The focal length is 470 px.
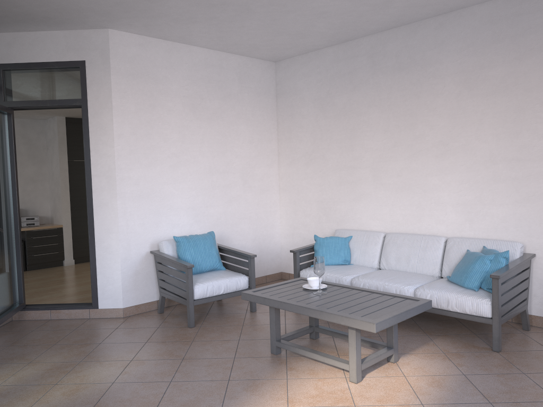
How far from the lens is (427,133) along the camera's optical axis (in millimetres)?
4733

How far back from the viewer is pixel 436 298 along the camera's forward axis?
389 cm

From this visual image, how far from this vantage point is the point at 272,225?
20.5 ft

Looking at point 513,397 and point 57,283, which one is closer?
point 513,397

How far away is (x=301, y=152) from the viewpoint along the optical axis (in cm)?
598

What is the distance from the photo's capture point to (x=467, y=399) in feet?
9.31

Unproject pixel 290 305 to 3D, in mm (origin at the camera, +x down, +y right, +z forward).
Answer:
(731, 135, 3366)

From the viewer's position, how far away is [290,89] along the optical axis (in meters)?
6.05

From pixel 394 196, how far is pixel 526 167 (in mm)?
1335

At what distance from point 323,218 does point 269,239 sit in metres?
0.84

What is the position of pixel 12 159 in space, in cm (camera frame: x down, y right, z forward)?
(-44, -257, 468)

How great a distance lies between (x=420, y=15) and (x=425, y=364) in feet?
10.5

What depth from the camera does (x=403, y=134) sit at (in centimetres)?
493

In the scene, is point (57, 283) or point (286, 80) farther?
point (57, 283)

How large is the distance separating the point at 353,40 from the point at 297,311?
3.36 meters

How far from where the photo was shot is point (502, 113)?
420cm

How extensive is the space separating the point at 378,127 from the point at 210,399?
3.38 meters

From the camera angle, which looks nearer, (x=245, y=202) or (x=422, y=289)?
(x=422, y=289)

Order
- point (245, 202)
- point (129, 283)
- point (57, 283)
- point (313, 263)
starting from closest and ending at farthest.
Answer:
1. point (129, 283)
2. point (313, 263)
3. point (245, 202)
4. point (57, 283)

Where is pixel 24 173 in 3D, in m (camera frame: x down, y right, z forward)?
(-0.55, -4.51, 8.59)

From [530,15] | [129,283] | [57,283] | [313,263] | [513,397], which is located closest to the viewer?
[513,397]

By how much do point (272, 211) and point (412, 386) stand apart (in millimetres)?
3486

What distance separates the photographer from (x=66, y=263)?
853 cm
